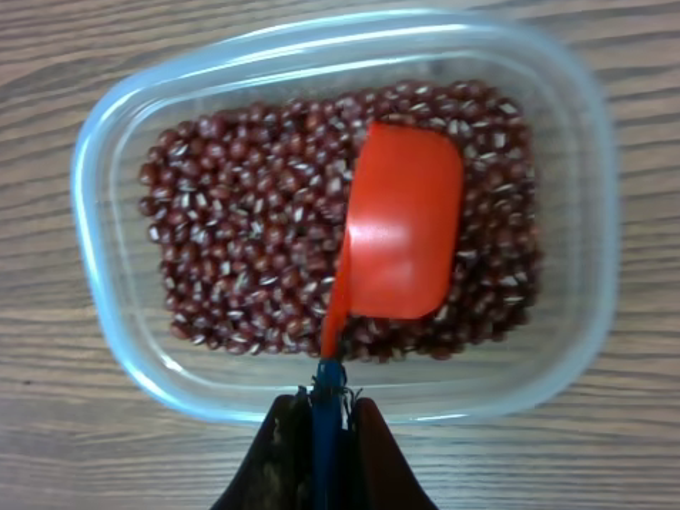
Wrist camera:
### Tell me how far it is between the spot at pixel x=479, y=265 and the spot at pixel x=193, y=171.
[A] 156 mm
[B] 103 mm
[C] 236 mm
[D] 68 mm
[B] 103 mm

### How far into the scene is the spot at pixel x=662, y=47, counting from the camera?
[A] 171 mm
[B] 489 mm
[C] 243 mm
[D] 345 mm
[A] 171 mm

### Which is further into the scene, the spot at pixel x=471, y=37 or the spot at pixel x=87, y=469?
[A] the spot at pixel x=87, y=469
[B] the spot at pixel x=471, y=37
[A] the spot at pixel x=87, y=469

